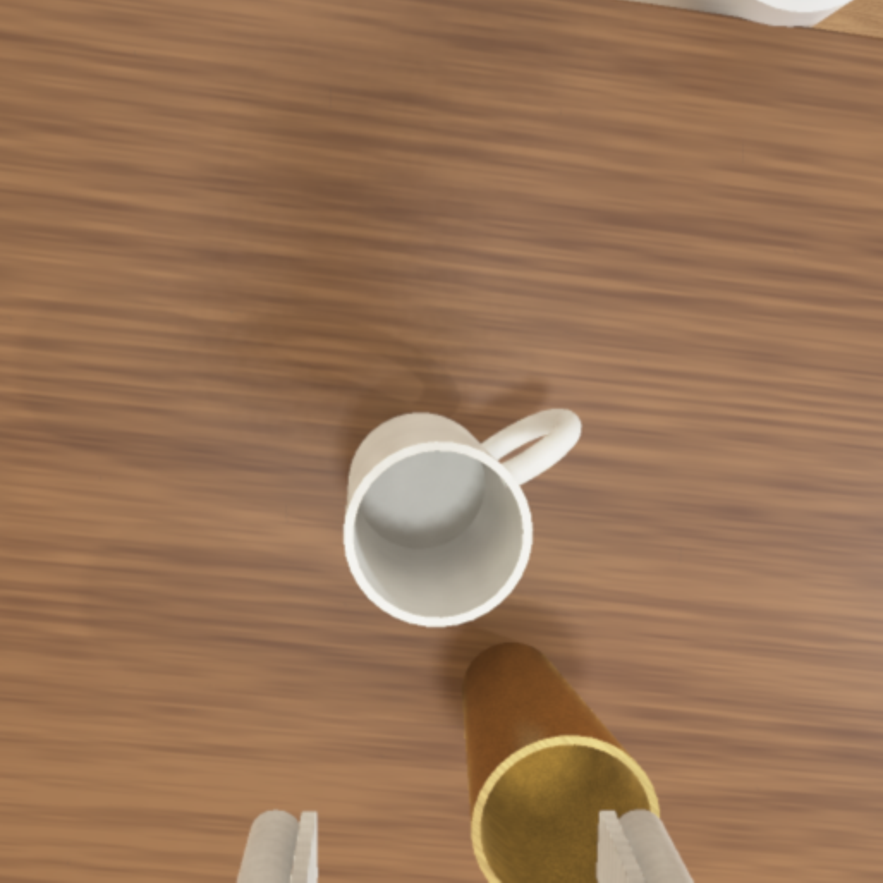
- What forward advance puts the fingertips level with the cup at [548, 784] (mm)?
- 231mm
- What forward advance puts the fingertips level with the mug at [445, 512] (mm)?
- 274mm
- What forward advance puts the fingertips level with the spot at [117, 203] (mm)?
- 276mm
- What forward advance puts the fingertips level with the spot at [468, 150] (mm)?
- 282mm
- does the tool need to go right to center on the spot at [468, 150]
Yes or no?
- Yes
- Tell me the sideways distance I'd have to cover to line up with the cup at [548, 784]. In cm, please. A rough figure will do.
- Right: 6cm
